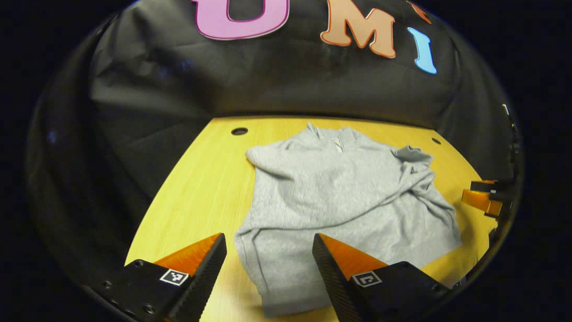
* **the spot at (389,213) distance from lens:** 246 millimeters.
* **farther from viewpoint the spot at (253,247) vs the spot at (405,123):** The spot at (405,123).
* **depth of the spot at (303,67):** 464 millimeters.
